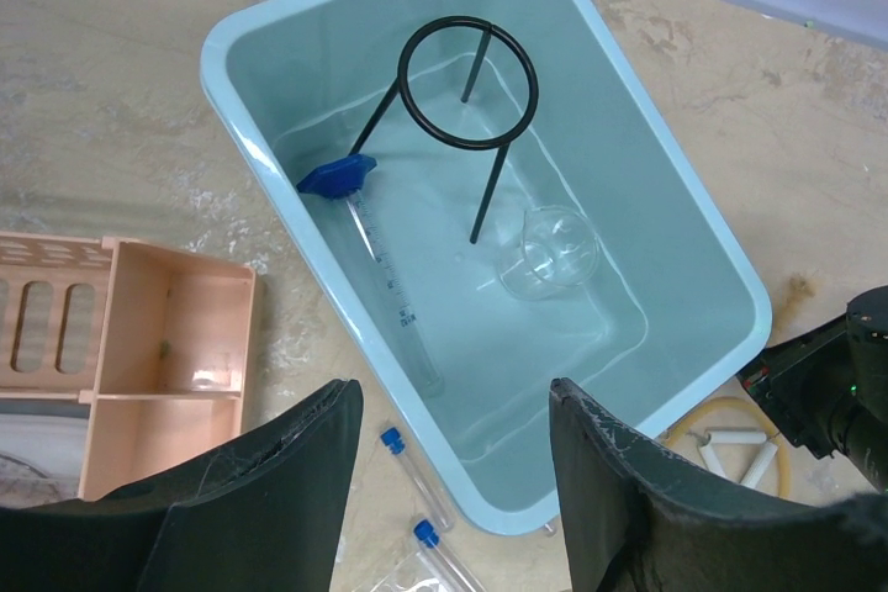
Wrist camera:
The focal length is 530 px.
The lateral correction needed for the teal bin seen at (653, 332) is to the right.
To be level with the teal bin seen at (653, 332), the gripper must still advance 16.2cm.
